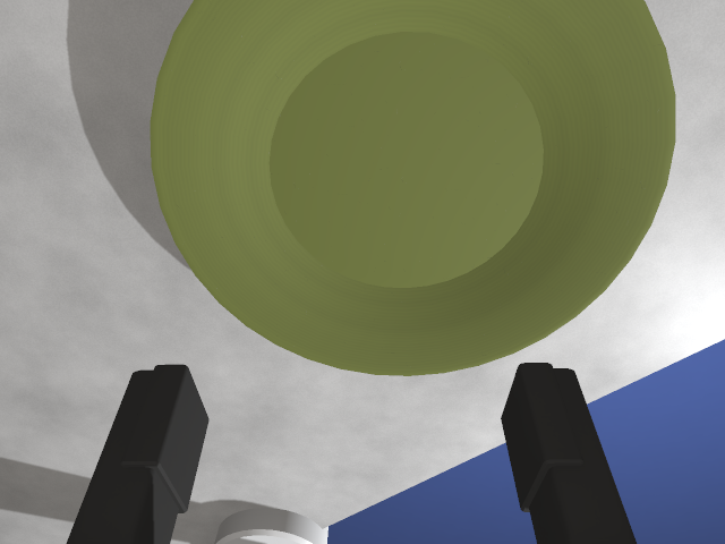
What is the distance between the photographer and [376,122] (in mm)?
223

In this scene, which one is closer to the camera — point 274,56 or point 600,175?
point 274,56

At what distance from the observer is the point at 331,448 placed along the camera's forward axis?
1.168 feet

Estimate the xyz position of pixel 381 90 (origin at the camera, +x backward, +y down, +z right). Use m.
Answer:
(-0.215, -0.076, 0.008)

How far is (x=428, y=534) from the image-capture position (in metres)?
1.83

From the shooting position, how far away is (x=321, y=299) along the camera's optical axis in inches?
10.67

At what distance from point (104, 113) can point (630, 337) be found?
293mm

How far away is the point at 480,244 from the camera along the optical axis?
10.07 inches

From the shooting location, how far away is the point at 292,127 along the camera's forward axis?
0.739ft

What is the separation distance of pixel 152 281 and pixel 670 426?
161.1 cm

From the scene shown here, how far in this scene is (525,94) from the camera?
0.704 ft

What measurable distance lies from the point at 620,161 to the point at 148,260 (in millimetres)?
231

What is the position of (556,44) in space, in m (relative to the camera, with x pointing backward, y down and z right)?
(-0.197, -0.086, 0.074)

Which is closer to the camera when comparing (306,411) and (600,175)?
(600,175)

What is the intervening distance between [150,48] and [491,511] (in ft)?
6.06

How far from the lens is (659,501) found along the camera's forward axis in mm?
1679

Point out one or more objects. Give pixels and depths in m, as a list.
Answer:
- plate (411,168): 0.234 m

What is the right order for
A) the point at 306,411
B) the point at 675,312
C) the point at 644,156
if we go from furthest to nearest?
the point at 306,411, the point at 675,312, the point at 644,156
